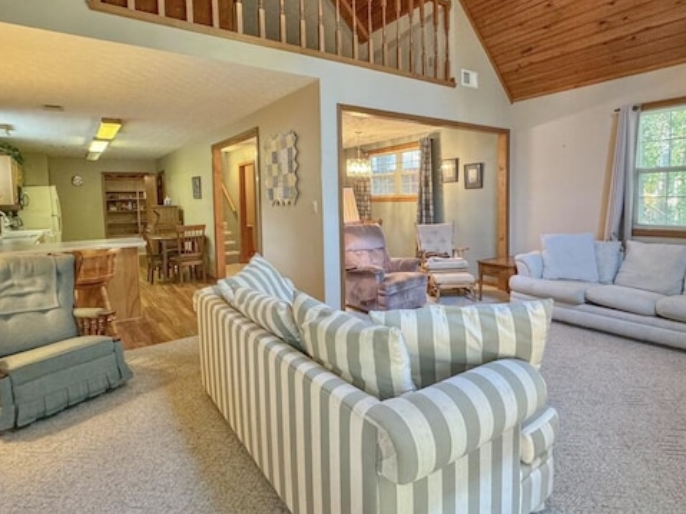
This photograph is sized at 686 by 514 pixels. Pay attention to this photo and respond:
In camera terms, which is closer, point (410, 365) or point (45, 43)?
point (410, 365)

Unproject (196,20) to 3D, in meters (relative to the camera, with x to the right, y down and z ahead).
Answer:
(-1.16, -1.91, 3.26)

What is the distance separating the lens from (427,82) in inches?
175

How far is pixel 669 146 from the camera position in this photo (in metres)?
4.09

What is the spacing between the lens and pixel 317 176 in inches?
154

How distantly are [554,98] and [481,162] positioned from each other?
130 cm

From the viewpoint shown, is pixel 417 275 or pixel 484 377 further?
pixel 417 275

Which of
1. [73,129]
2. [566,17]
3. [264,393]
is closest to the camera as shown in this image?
[264,393]

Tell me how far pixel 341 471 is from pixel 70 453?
1.76 meters

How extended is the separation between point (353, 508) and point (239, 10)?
3.47m

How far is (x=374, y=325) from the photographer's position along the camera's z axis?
1.43m

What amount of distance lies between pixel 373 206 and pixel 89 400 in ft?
19.7

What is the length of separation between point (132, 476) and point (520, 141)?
5.36m

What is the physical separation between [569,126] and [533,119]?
499 mm

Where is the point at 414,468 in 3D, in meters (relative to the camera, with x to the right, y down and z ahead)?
(0.19, 0.55, 1.11)

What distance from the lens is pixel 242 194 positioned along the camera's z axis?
7834 millimetres

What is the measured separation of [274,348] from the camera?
1709 mm

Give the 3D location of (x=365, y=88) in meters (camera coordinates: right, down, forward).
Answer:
(0.24, -1.69, 3.98)

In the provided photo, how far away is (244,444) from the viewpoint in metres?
2.23

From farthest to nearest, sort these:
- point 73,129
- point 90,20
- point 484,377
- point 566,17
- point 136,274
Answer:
point 73,129, point 136,274, point 566,17, point 90,20, point 484,377

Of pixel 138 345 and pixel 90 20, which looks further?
pixel 138 345

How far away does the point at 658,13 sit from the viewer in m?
3.45

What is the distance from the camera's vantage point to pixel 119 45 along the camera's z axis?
109 inches
